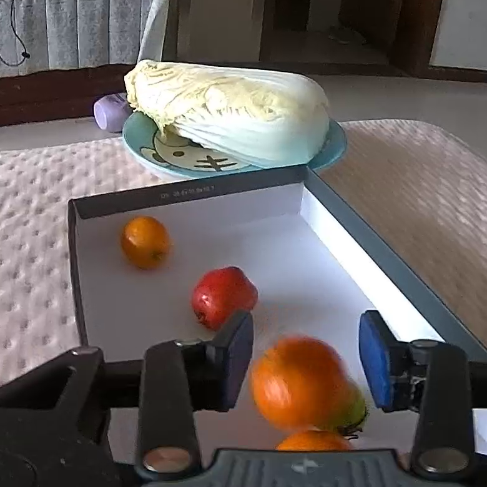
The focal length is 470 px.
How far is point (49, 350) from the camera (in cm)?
22.5
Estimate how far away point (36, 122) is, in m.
1.486
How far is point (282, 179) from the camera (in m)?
0.345
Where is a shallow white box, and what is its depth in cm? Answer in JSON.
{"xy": [283, 208], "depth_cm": 35.7}
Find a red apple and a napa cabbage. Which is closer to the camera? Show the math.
Red apple: at (224, 296), depth ~ 24.0 cm
Napa cabbage: at (233, 105), depth ~ 38.1 cm
Depths: 24.0 < 38.1
Answer: red apple
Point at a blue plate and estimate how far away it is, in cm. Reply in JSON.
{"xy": [330, 155], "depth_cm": 40.4}
